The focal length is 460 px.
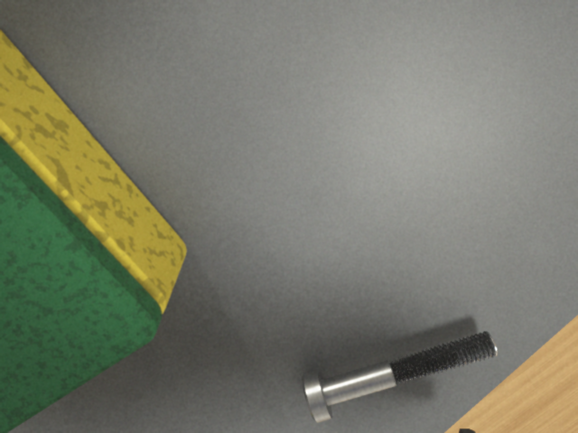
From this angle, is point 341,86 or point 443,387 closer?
point 341,86

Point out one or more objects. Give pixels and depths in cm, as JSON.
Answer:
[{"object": "bolt", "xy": [391, 373], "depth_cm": 10.2}]

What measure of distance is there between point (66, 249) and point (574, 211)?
99 mm

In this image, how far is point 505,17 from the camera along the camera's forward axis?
0.08m

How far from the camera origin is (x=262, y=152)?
3.57 inches

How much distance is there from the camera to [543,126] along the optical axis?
91 mm

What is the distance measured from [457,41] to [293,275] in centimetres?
5.7

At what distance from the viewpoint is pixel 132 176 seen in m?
0.09

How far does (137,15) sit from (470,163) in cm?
7.0

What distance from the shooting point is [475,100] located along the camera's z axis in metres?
0.09

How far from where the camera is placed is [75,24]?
0.08 m

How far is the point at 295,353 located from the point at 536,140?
0.07m

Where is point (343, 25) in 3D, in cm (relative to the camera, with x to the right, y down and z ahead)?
(1.0, -3.5, 8.3)

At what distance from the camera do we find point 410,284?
103mm

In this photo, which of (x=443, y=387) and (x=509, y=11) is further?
(x=443, y=387)

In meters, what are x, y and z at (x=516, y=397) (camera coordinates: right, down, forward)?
(0.058, 0.046, 0.117)

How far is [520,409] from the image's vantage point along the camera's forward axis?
118mm
